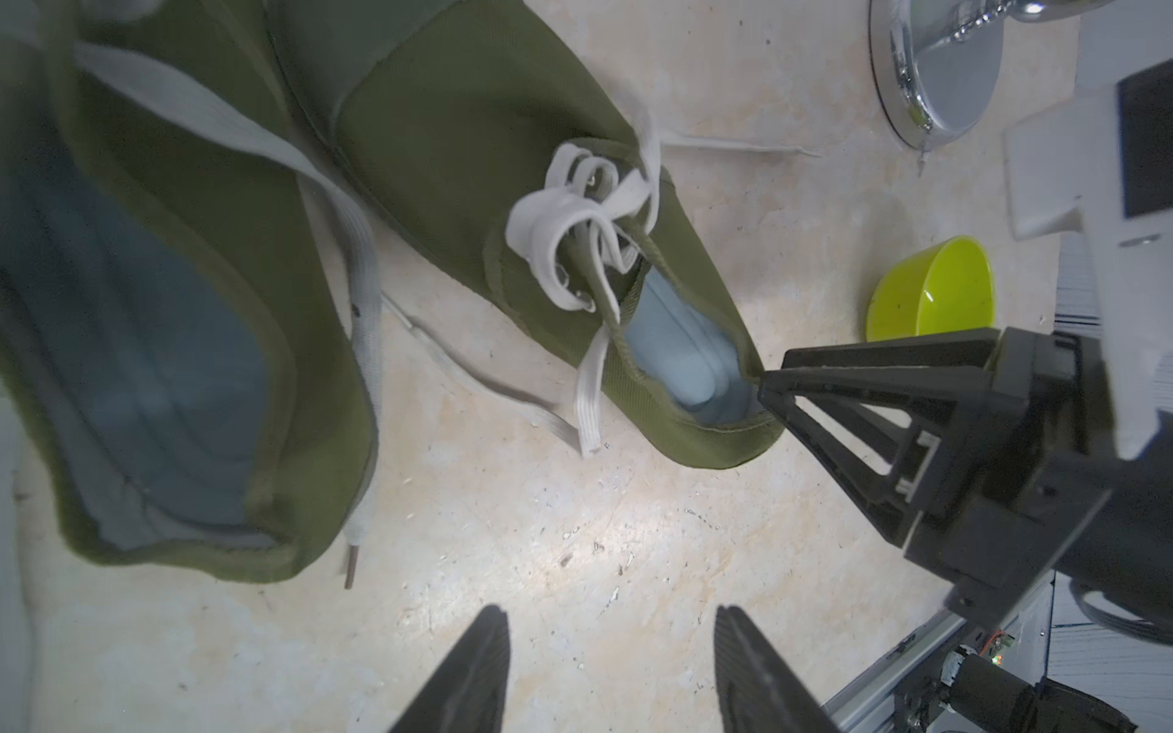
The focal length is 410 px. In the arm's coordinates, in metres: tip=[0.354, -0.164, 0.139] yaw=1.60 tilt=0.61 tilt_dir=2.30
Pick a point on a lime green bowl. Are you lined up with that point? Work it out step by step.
Lime green bowl: at (955, 291)
Where the gripper would land if lowered straight down: (479, 470)
Offset right in the picture ≈ 0.360 m
Offset up in the picture ≈ 0.095 m
Picture right, in the arm's axes = (cos(yaw), sin(yaw)) = (cos(1.60), sin(1.60)) = (-0.029, 1.000)
Picture up, in the arm's axes = (-sin(yaw), cos(yaw)) = (-1.000, -0.029)
Move = offset right * picture right + offset up * picture up = 0.360 * (-0.029, 1.000) + 0.095 * (-1.000, -0.029) = (-0.105, 0.357) m
New position = tip + move = (0.354, -0.164) + (-0.105, 0.357) = (0.249, 0.193) m
Distance to move = sqrt((-0.105)^2 + 0.357^2) = 0.372 m
Lined up (within 0.02 m)? 0.372 >= 0.02, so no
